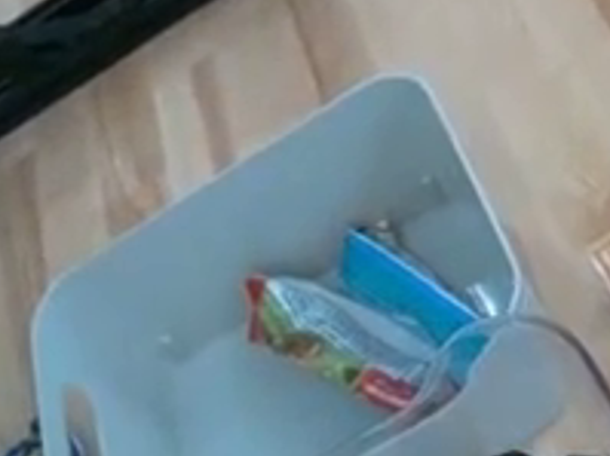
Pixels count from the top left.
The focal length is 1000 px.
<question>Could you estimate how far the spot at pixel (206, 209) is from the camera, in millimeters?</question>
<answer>432 mm</answer>
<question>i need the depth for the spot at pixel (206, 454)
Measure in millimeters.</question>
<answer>453 mm</answer>
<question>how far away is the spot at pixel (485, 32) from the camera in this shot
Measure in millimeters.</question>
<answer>505 mm</answer>
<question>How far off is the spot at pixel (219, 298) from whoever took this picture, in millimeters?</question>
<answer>468 mm</answer>
